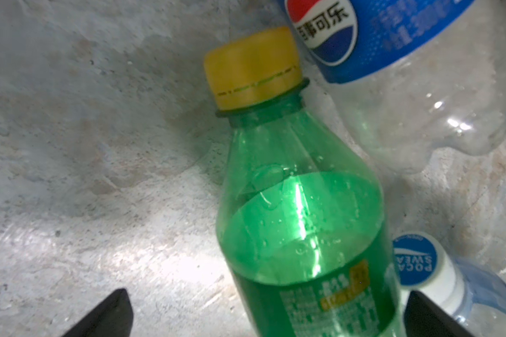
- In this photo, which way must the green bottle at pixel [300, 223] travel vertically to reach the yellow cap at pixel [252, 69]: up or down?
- up
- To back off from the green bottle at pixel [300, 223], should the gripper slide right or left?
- left
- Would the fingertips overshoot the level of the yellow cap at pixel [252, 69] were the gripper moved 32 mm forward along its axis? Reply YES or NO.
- YES
